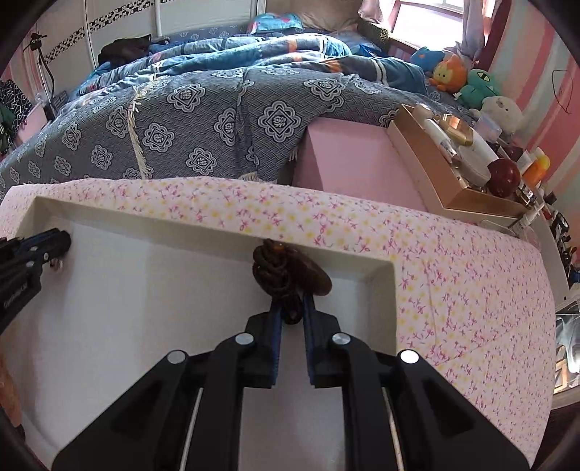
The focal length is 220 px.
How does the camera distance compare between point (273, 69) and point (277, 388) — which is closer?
point (277, 388)

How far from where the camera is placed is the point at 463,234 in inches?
7.01

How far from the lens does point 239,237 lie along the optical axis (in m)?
0.124

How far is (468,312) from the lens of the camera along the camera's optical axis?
0.138 m

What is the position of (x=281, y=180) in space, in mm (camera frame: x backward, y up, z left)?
(-479, 125, 21)

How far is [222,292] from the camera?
12.8 centimetres

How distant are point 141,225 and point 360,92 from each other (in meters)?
0.454

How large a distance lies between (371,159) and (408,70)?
19.32 inches

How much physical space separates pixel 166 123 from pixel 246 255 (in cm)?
41.8

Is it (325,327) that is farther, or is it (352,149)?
(352,149)

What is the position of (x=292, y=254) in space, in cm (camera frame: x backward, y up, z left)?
(-11.1, -0.8, -0.1)

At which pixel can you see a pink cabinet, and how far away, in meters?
(348, 159), 0.345 meters

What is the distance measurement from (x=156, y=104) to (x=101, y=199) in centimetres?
31.0

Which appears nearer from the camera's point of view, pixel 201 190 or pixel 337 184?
pixel 201 190

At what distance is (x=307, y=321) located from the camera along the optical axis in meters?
0.091

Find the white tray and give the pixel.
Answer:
(362, 264)

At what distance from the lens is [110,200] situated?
15.3 cm

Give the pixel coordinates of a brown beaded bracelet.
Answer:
(279, 275)

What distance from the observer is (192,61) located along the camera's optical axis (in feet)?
2.314

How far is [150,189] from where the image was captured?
16.4 centimetres
